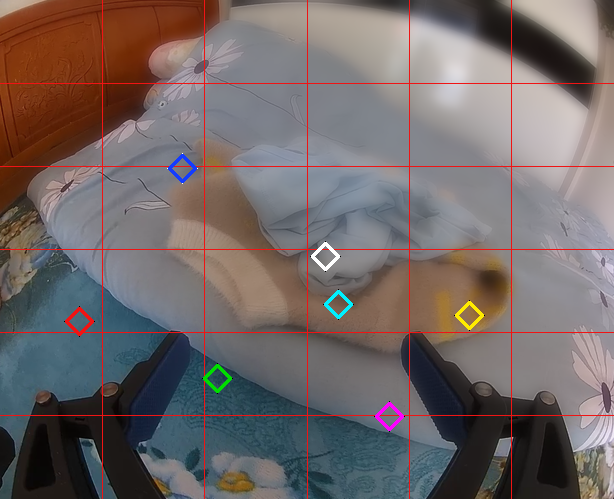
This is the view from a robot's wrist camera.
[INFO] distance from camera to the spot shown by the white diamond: 0.26 meters.
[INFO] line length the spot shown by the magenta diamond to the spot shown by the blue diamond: 0.46 meters.
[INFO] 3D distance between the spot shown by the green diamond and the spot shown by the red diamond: 0.21 meters.
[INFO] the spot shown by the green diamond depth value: 0.22 meters.
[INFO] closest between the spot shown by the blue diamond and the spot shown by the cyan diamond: The spot shown by the cyan diamond.
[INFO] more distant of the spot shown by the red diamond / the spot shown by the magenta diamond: The spot shown by the red diamond.
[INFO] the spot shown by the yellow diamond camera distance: 0.23 meters.
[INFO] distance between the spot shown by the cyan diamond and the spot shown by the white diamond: 0.06 meters.
